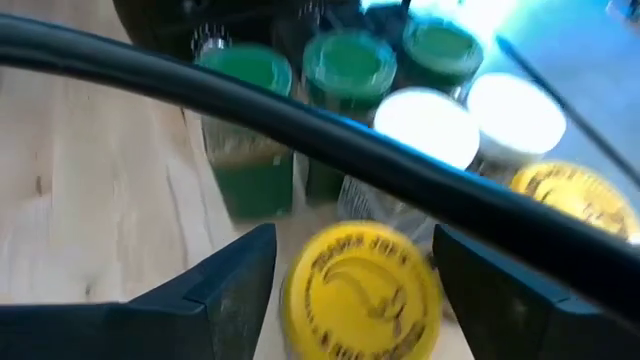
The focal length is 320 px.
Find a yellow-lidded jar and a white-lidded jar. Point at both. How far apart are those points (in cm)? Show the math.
Yellow-lidded jar: pixel (561, 184), depth: about 12.1 cm
White-lidded jar: pixel (518, 115), depth: about 14.4 cm
Gap across the image: about 3.1 cm
Depth gap = 14.4 - 12.1 = 2.3 cm
Straight-line distance = sqrt(gap across the image^2 + depth gap^2) = sqrt(3.1^2 + 2.3^2) = 3.9 cm
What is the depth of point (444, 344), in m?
0.19
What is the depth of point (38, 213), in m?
0.25
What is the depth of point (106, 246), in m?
0.25
